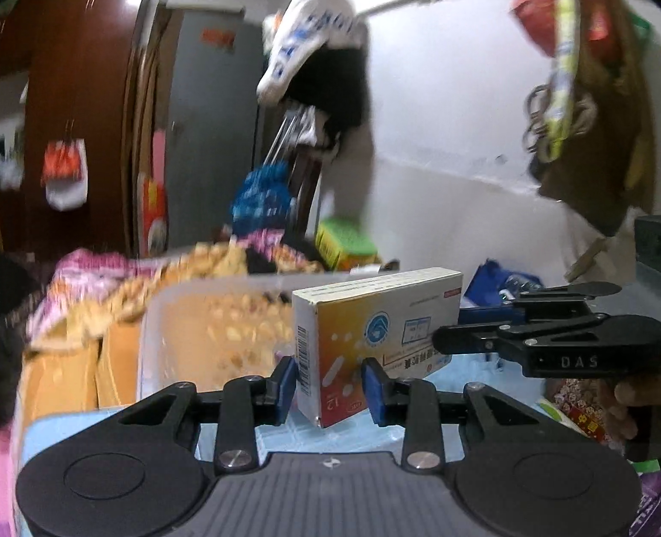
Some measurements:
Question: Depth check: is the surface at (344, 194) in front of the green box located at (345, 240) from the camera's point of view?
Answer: no

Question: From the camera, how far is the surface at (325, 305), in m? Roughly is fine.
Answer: approximately 0.14 meters

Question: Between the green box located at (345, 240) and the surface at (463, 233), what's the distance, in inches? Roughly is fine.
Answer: approximately 18 inches

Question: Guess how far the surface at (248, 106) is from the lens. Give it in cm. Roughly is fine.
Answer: approximately 228 centimeters

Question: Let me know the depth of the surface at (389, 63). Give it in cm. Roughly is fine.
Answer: approximately 107 centimeters

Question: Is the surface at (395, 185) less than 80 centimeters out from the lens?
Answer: no

